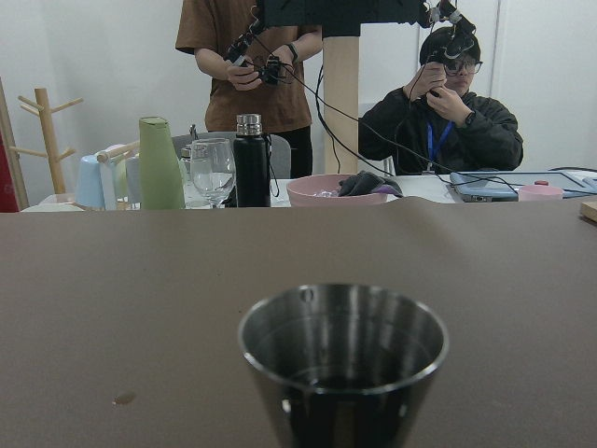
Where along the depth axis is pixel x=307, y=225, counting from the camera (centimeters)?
58.0 cm or so.

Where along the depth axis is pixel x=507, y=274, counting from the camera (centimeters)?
41.8 cm or so.

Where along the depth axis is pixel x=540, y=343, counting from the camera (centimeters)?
31.0 cm or so.

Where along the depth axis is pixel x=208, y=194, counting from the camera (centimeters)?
74.4 cm or so.

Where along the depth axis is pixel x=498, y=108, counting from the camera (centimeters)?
148.3 cm or so.

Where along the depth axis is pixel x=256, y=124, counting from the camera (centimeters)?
85.6 cm or so.

